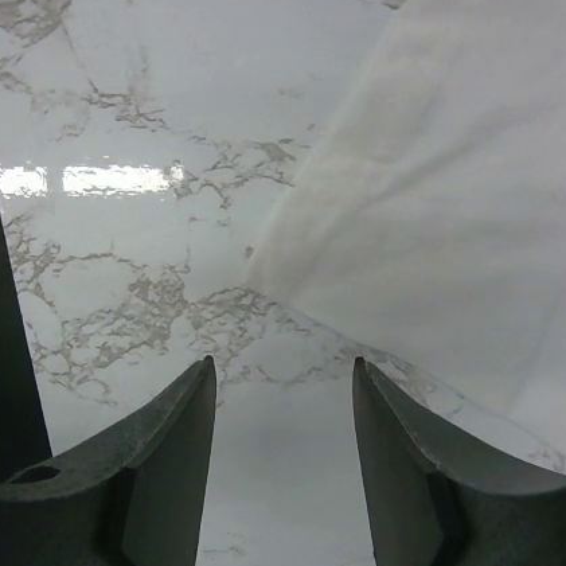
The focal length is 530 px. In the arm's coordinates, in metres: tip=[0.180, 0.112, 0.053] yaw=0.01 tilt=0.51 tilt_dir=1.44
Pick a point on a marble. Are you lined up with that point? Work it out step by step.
Marble: at (155, 112)
Spot straight below the gripper: (273, 320)
Gap right in the picture ≈ -0.035 m
Gap up in the picture ≈ 0.071 m
Picture right, in the arm's axes = (cos(yaw), sin(yaw)) = (cos(0.01), sin(0.01)) = (1.000, 0.010)
Picture up, in the arm's axes = (-sin(yaw), cos(yaw)) = (-0.010, 1.000)
Move = gap right × picture right + gap up × picture up = -0.035 × (1.000, 0.010) + 0.071 × (-0.010, 1.000) = (-0.036, 0.071) m
Target = tip + move = (0.180, 0.112) + (-0.036, 0.071) = (0.144, 0.183) m
Length of the move = √((-0.036)² + 0.071²) = 0.080 m
Lined up (within 0.02 m)? 0.080 ≥ 0.02, so no
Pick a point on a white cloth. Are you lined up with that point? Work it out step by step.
White cloth: at (502, 215)
Spot straight below the gripper: (273, 320)
Gap right in the picture ≈ 0.079 m
Gap up in the picture ≈ 0.037 m
Picture right, in the arm's axes = (cos(yaw), sin(yaw)) = (cos(0.01), sin(0.01)) = (1.000, 0.010)
Picture up, in the arm's axes = (-sin(yaw), cos(yaw)) = (-0.010, 1.000)
Move = gap right × picture right + gap up × picture up = 0.079 × (1.000, 0.010) + 0.037 × (-0.010, 1.000) = (0.079, 0.038) m
Target = tip + move = (0.180, 0.112) + (0.079, 0.038) = (0.259, 0.150) m
Length of the move = √(0.079² + 0.038²) = 0.088 m
Lined up (within 0.02 m)? 0.088 ≥ 0.02, so no
